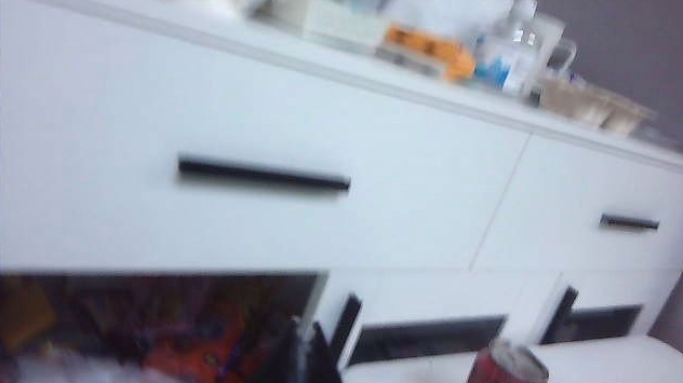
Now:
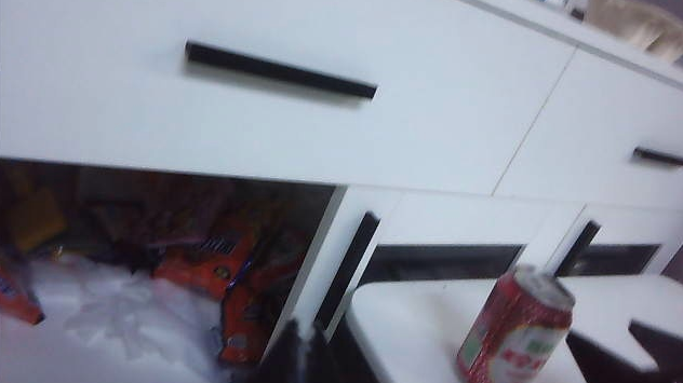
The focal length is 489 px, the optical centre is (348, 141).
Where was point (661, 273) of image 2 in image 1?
[647, 334]
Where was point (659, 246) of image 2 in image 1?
[641, 307]
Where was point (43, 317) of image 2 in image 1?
out of view
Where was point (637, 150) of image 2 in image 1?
[604, 217]
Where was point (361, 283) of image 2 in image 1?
[351, 363]
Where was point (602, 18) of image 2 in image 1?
[555, 102]
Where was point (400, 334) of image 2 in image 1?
out of view
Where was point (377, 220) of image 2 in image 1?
[359, 302]
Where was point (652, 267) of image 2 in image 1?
[636, 327]
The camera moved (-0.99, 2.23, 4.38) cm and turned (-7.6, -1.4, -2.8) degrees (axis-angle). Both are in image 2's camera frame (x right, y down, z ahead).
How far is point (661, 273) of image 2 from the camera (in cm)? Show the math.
Match in image 1: (647, 334)
Lens distortion: small
Corrected for the turn = (647, 334) rotated by (7.6, 1.4, 2.8) degrees = (642, 279)
Disparity in x = 642 - 661 = -19 px
Pixels from centre = 642 - 348 = 294 px
Depth = (focal length · move right - pixels from centre · move ahead) / disparity = (489 · (-0.99) - 294 · 4.38) / (-19) = (-484.11 - 1287.72) / (-19) = -1771.83 / (-19) = 93.3 cm
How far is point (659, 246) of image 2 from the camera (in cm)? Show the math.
Match in image 1: (641, 307)
Lens distortion: small
Corrected for the turn = (641, 307) rotated by (7.6, 1.4, 2.8) degrees = (639, 253)
Disparity in x = 639 - 659 = -20 px
Pixels from centre = 639 - 348 = 291 px
Depth = (focal length · move right - pixels from centre · move ahead) / disparity = (489 · (-0.99) - 291 · 4.38) / (-20) = (-484.11 - 1274.58) / (-20) = -1758.69 / (-20) = 87.9 cm
